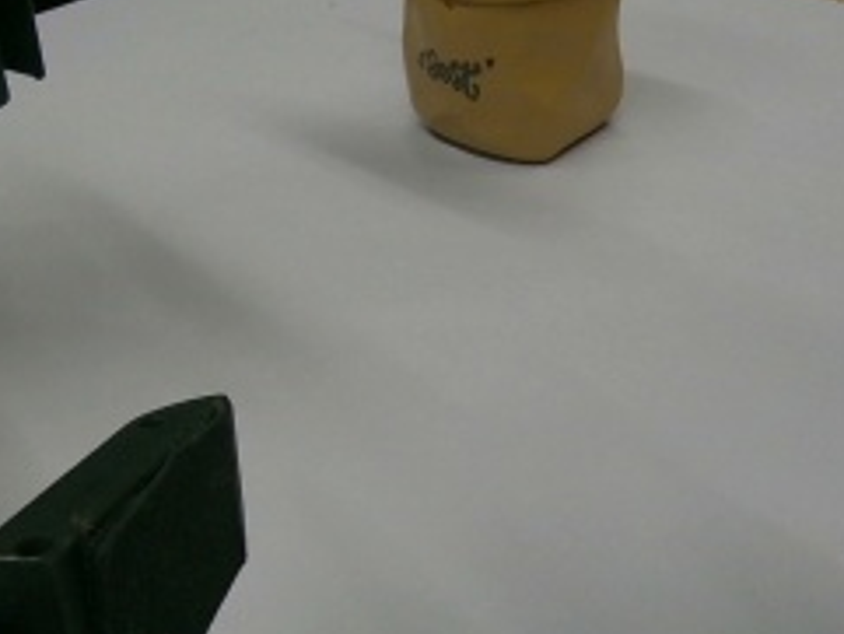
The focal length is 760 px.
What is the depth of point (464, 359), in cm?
21.4
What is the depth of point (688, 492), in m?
0.176
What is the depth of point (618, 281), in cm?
23.3
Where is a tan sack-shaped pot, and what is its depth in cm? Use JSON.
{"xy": [509, 47], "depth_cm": 25.5}
